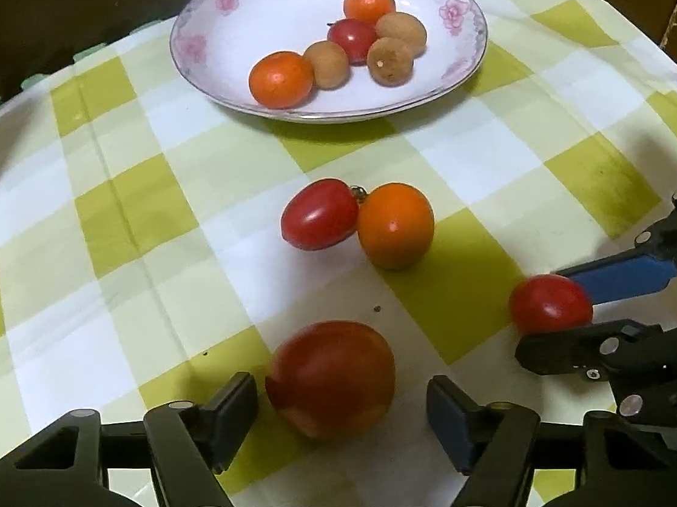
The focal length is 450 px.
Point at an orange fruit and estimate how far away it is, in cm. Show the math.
Location: (396, 225)
Edges: (396, 183), (396, 271)
Size in pixels = 271 - 183 = 88 px
True size: about 3.5 cm
Depth = focal length * true size / size in pixels = 450 * 3.5 / 88 = 17.9 cm
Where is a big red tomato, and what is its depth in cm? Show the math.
Location: (331, 378)
Edges: (267, 380), (395, 380)
Size in pixels = 395 - 267 = 128 px
True size: about 4.0 cm
Depth = focal length * true size / size in pixels = 450 * 4.0 / 128 = 14.1 cm
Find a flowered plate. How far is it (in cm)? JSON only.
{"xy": [199, 51], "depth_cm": 22.9}
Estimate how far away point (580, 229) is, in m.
0.204
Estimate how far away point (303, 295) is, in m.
0.188
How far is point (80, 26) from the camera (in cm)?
24.9
